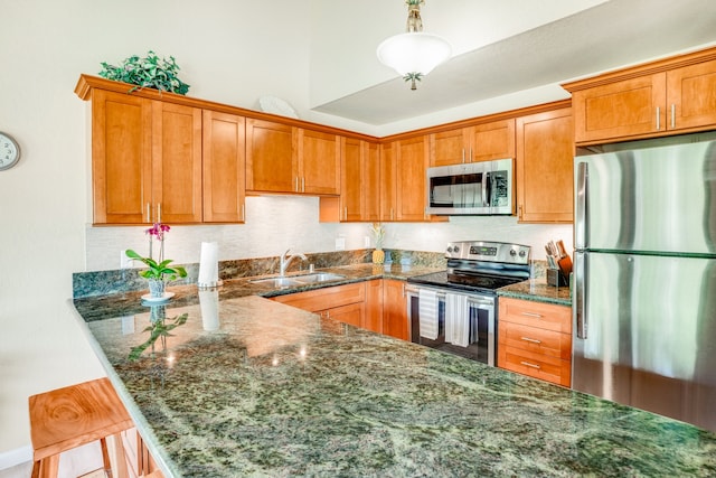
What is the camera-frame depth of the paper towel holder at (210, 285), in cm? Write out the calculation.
Edges: (197, 286), (223, 283)
Actual size across the view ≈ 18.3 cm
Size in the image = √((223 - 197)² + (286 - 283)²) = 26 px
Focal length ≈ 390 px
Distance = focal length · actual size / size in the image = 390 · 18.3 / 26 = 274.5 cm
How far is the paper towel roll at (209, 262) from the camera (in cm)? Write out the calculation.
Edges: (208, 242), (208, 288)
Actual size across the view ≈ 32.4 cm
Size in the image = 288 - 242 = 46 px
Distance = focal length · actual size / size in the image = 390 · 32.4 / 46 = 274.7 cm
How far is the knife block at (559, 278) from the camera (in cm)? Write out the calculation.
Edges: (546, 277), (569, 277)
Actual size across the view ≈ 15.8 cm
Size in the image = 569 - 546 = 23 px
Distance = focal length · actual size / size in the image = 390 · 15.8 / 23 = 267.9 cm
